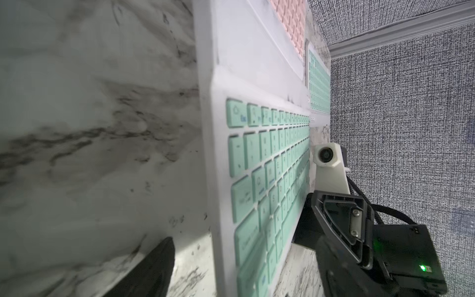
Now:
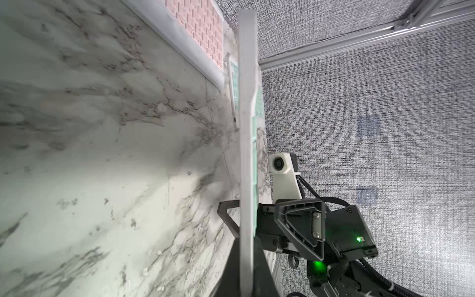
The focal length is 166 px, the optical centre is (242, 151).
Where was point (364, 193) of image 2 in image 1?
[466, 219]
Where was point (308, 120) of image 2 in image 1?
[387, 119]
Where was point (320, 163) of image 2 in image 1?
[400, 172]
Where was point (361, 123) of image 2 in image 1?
[473, 126]
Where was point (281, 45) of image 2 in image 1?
[362, 25]
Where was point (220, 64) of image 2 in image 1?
[301, 53]
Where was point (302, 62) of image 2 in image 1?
[387, 46]
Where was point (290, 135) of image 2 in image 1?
[359, 135]
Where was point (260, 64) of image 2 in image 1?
[330, 50]
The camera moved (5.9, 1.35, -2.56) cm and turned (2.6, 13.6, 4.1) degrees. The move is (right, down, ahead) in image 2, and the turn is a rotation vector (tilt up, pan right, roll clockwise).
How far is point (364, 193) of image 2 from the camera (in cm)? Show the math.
In image 1: (466, 219)
Lens distortion: small
Without the rotation = (466, 219) rotated by (-2.6, -13.6, -4.1) degrees = (386, 200)
Shift in x = 386 - 364 = 22 px
Pixels from centre = 386 - 242 = 144 px
Depth = (focal length × move right - pixels from centre × move ahead) / shift = (166 × 5.9 - 144 × (-2.56)) / 22 = (979.4 - (-368.64)) / 22 = 1348.04 / 22 = 61.3 cm
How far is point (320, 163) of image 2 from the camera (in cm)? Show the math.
In image 1: (400, 172)
Lens distortion: small
Without the rotation = (400, 172) rotated by (-2.6, -13.6, -4.1) degrees = (339, 167)
Shift in x = 339 - 320 = 19 px
Pixels from centre = 339 - 242 = 97 px
Depth = (focal length × move right - pixels from centre × move ahead) / shift = (166 × 5.9 - 97 × (-2.56)) / 19 = (979.4 - (-248.32)) / 19 = 1227.72 / 19 = 64.6 cm
